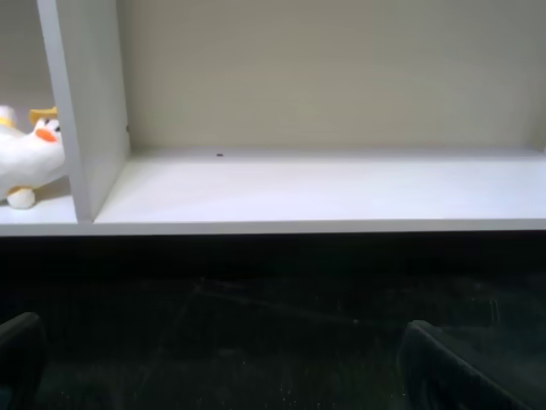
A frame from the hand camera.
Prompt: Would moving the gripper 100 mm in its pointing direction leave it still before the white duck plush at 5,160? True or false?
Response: True.

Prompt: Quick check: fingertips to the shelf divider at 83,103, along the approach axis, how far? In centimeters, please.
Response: Approximately 23.5 cm.

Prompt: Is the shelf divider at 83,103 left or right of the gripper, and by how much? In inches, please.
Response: Left 4.7 in.

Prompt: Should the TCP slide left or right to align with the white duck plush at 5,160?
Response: Left.

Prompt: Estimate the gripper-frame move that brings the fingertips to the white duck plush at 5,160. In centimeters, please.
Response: Left 18.7 cm, down 3.7 cm, forward 21.6 cm.

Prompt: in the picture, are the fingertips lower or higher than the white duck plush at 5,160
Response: Lower.

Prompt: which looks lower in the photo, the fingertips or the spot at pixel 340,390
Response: The spot at pixel 340,390.

